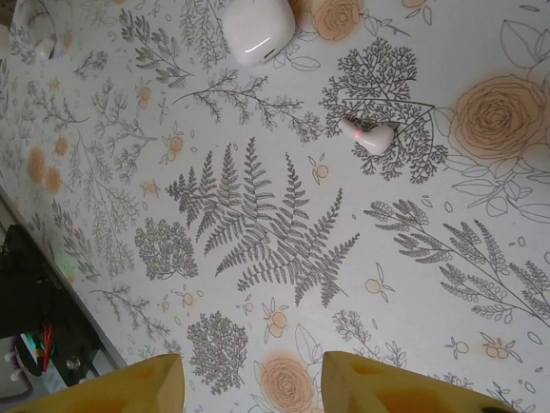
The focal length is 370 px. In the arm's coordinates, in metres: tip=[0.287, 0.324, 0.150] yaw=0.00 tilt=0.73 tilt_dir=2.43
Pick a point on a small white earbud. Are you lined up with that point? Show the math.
Small white earbud: pixel (377, 140)
Going straight down, the gripper lands at: (388, 293)
Gap right in the image ~ -0.001 m
Gap up in the image ~ 0.083 m
Image right, in the arm's axes = (cos(yaw), sin(yaw)) = (cos(0.00), sin(0.00)) = (1.000, 0.000)
Image up, in the arm's axes = (-sin(yaw), cos(yaw)) = (0.000, 1.000)
Move = gap right * image right + gap up * image up = -0.001 * (1.000, 0.000) + 0.083 * (0.000, 1.000) = (-0.001, 0.083) m
Goal = tip + move = (0.287, 0.324) + (-0.001, 0.083) = (0.286, 0.407) m
Distance to move = sqrt((-0.001)**2 + 0.083**2) = 0.083 m
Lined up (within 0.02 m)? 0.083 >= 0.02, so no
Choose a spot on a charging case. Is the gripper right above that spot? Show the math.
Charging case: pixel (259, 28)
Going straight down, the gripper lands at: (388, 293)
Gap right in the image ~ -0.065 m
Gap up in the image ~ 0.159 m
Image right, in the arm's axes = (cos(yaw), sin(yaw)) = (cos(0.00), sin(0.00)) = (1.000, 0.000)
Image up, in the arm's axes = (-sin(yaw), cos(yaw)) = (0.000, 1.000)
Move = gap right * image right + gap up * image up = -0.065 * (1.000, 0.000) + 0.159 * (0.000, 1.000) = (-0.065, 0.159) m
Goal = tip + move = (0.287, 0.324) + (-0.065, 0.159) = (0.222, 0.483) m
Distance to move = sqrt((-0.065)**2 + 0.159**2) = 0.172 m
Lined up (within 0.02 m)? 0.172 >= 0.02, so no
